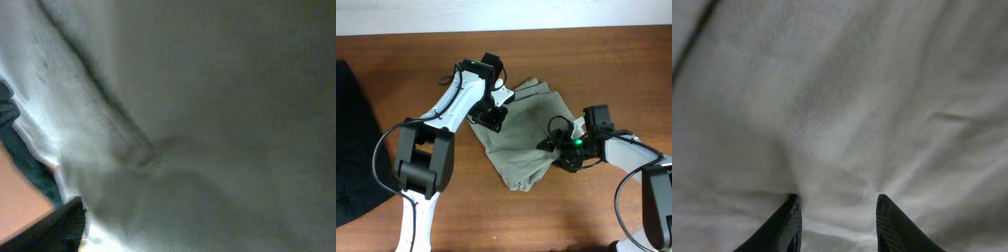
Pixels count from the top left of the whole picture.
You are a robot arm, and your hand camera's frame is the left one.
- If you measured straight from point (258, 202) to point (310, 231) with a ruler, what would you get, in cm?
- 2.1 centimeters
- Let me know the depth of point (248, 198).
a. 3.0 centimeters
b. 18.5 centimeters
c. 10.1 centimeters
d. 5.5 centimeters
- c. 10.1 centimeters
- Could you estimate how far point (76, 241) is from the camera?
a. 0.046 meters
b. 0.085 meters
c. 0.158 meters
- b. 0.085 meters
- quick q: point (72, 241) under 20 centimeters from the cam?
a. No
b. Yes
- b. Yes
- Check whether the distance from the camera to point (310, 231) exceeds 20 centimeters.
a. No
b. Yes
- a. No
